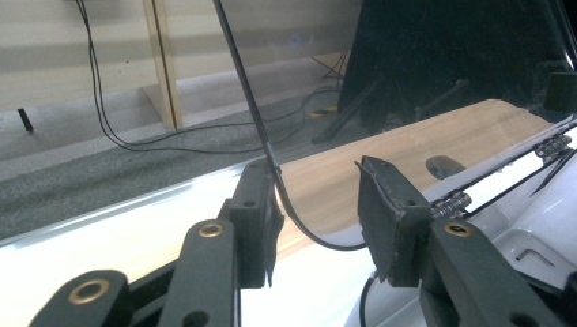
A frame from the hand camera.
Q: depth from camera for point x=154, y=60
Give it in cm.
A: Roughly 113.3 cm.
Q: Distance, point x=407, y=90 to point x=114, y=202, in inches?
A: Roughly 44.1 in.
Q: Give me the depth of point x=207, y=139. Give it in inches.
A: Roughly 53.6 in.
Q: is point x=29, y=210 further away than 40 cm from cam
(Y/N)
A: Y.
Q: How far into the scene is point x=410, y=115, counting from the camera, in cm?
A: Roughly 19.0 cm.
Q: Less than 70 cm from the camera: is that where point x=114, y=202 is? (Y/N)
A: N.
